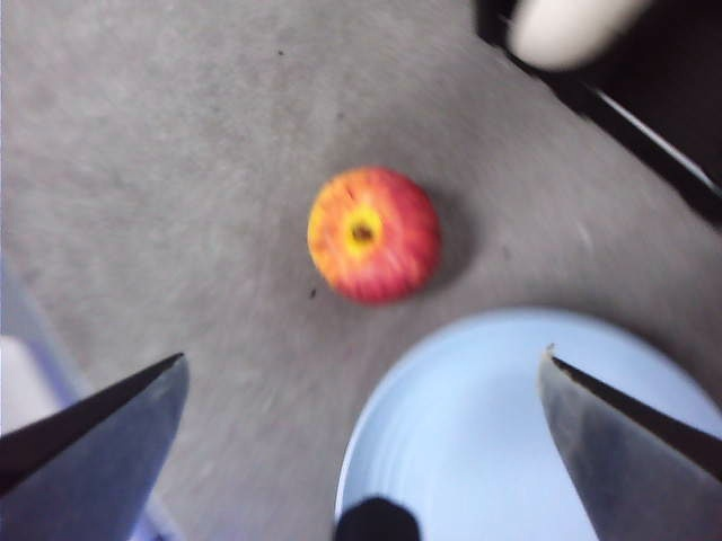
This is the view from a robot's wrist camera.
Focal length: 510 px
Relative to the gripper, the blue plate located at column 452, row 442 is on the right.
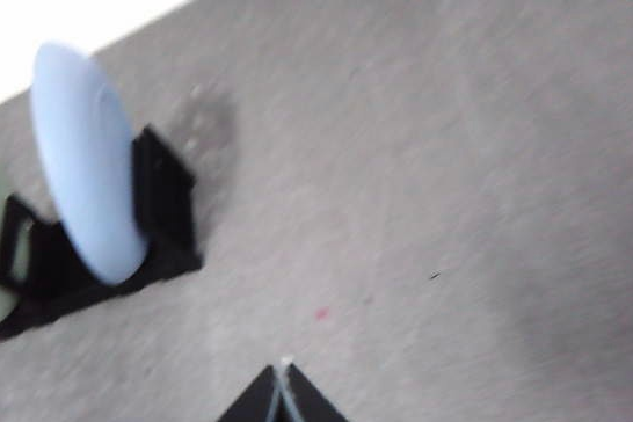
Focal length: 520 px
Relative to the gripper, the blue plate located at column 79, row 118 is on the left.
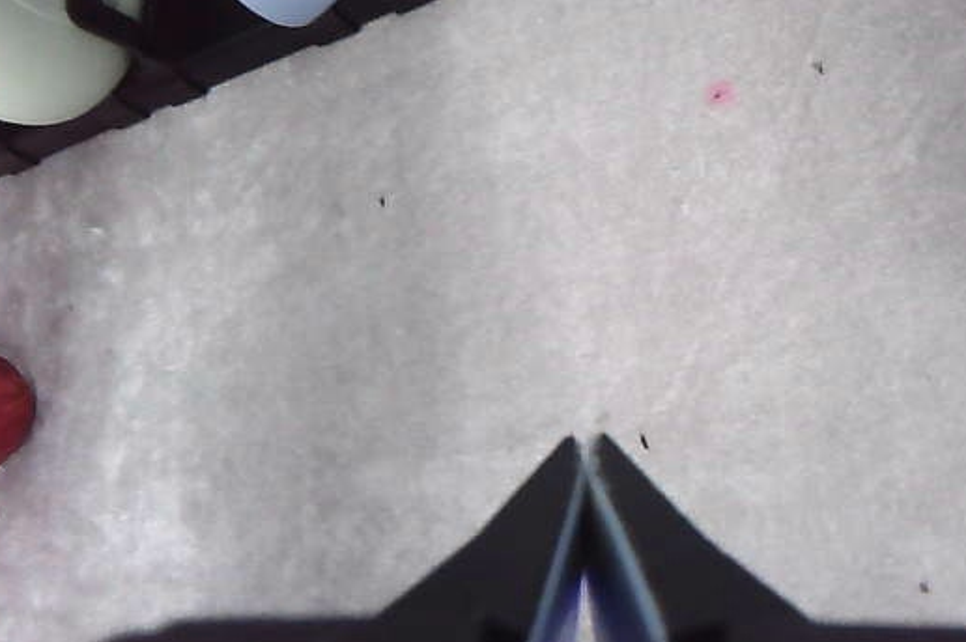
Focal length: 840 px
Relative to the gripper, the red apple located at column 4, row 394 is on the left.
